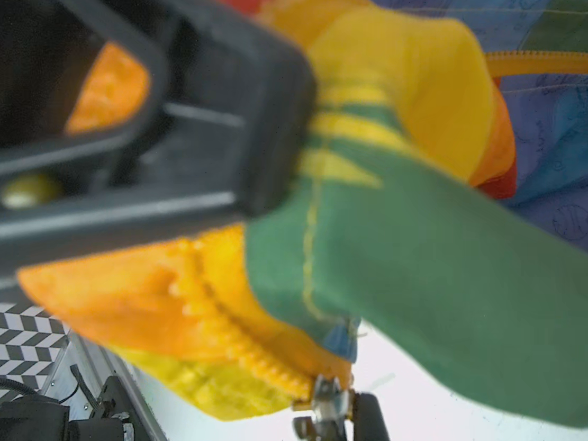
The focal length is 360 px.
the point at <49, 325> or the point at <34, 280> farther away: The point at <49, 325>.
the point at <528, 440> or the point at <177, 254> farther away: The point at <528, 440>.
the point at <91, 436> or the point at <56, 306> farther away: The point at <91, 436>.
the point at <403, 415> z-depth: 0.26 metres.
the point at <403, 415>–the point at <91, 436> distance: 0.40 metres.
